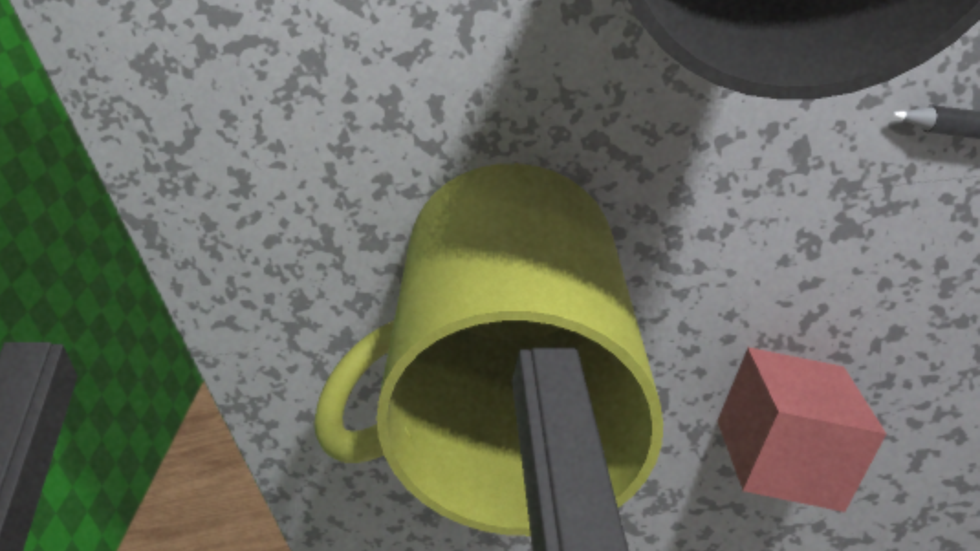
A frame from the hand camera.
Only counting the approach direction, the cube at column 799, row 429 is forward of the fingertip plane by seven centimetres.
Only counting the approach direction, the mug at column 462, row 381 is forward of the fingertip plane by nine centimetres.
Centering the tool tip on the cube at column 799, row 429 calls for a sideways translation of sixteen centimetres right.
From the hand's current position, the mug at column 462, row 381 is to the right.
